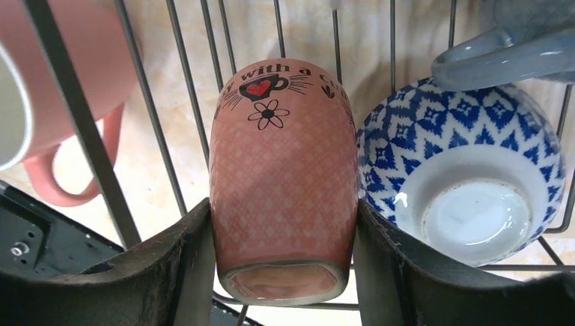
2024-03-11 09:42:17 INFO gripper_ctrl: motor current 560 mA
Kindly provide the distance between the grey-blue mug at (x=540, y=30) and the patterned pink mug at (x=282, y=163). approximately 9.5 cm
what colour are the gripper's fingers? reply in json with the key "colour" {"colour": "black"}
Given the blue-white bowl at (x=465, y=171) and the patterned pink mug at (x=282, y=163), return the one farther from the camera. the blue-white bowl
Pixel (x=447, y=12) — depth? approximately 17.9 cm
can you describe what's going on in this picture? a gripper with two dark fingers is around a pink patterned mug in a wire dish rack. there's an upside-down patterned bowl to the right, another pink mug on the left, and part of a grey-blue piece at the top right.
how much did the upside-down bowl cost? i can't tell its price from a photo.
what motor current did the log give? 560 mA
